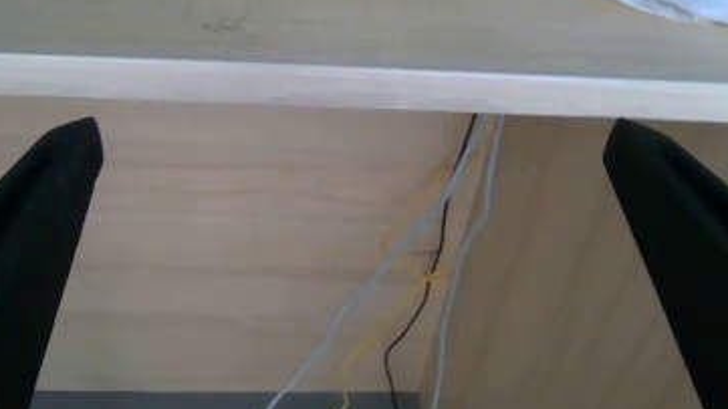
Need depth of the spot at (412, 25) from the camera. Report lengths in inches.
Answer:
10.6 inches
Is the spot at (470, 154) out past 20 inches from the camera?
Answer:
Yes
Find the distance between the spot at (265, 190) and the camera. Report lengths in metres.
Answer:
0.885 metres
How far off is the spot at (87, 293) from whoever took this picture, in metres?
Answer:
0.980 metres
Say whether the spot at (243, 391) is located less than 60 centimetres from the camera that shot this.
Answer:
No
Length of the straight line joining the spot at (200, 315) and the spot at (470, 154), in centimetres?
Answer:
48.7 centimetres
